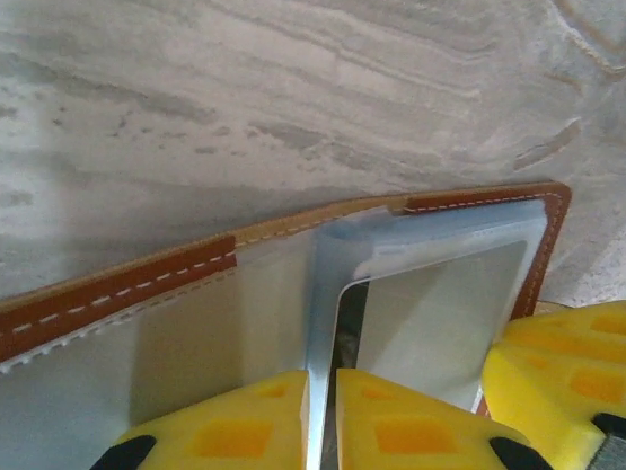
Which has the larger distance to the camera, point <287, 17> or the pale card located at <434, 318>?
The pale card located at <434, 318>.
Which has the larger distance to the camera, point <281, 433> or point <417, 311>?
Point <417, 311>.
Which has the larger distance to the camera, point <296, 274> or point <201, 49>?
Point <296, 274>.
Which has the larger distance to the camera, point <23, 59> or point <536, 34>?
Point <536, 34>.
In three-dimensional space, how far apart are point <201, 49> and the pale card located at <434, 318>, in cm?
7.5 cm.
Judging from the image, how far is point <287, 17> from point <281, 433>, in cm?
6.4 cm.
